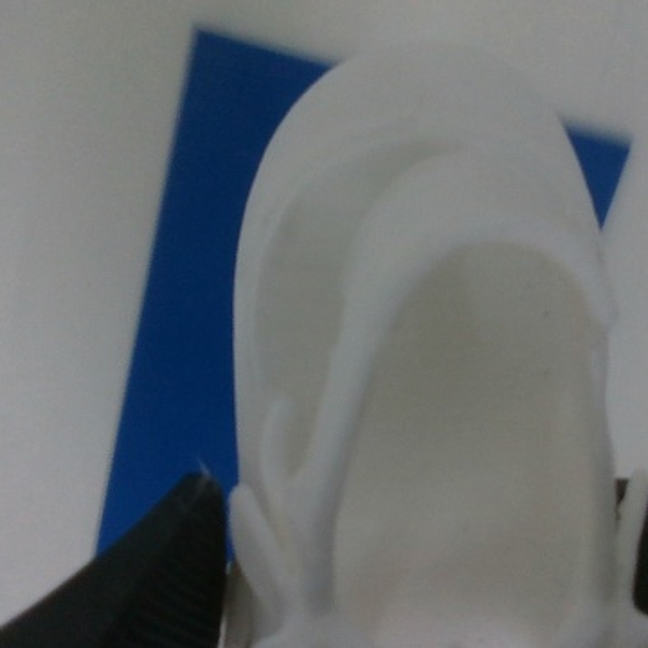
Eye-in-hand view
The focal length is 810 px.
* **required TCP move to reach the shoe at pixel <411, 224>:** 0 cm right / 3 cm up / 7 cm forward
